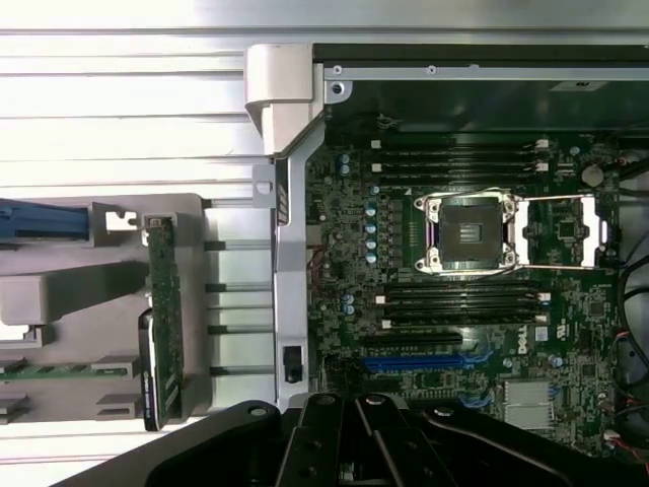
From the look of it, the motherboard at 456,335 is 0.361 m from the camera.
In the real scene, the surface at 168,268 and the motherboard at 456,335 are separated by 0.257 m, point to point.
Measured from the camera, the surface at 340,184 is 0.359 m away.
In this photo, of the surface at 168,268 and the surface at 311,148, the one closer to the camera is the surface at 311,148.
